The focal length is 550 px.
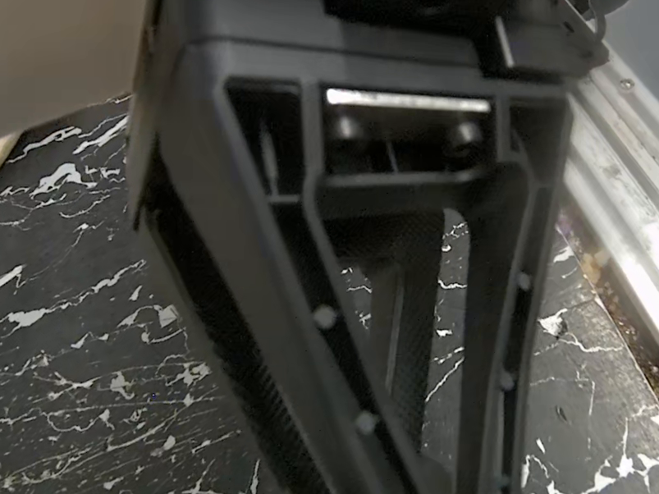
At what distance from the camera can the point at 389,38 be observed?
0.09m

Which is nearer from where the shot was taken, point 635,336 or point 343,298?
point 343,298

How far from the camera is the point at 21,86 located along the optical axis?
0.329ft

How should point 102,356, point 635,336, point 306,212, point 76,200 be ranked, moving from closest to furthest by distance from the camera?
1. point 306,212
2. point 635,336
3. point 102,356
4. point 76,200

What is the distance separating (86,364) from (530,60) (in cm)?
35.3

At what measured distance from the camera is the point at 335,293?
0.261ft

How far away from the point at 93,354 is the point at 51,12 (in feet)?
1.06

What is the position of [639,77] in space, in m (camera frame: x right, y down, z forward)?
(0.226, -0.116, 0.367)

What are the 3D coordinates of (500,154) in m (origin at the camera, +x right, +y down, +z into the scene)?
(0.031, -0.016, 0.095)

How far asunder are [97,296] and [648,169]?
0.38 m

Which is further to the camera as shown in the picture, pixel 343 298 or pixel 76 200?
pixel 76 200

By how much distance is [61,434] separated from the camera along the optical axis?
14.03 inches

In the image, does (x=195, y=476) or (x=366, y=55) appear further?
(x=195, y=476)

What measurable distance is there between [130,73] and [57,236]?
379mm

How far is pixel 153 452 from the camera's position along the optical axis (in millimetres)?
332

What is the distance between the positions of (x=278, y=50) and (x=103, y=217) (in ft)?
1.33

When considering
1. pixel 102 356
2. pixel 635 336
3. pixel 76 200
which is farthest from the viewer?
pixel 76 200

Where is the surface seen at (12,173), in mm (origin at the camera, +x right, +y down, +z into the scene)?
(-260, -59, 507)

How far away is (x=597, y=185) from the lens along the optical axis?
33.7cm

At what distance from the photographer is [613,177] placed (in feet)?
1.10

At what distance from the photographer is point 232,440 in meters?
0.32

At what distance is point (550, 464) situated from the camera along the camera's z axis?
264mm

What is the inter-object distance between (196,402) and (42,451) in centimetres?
9.2
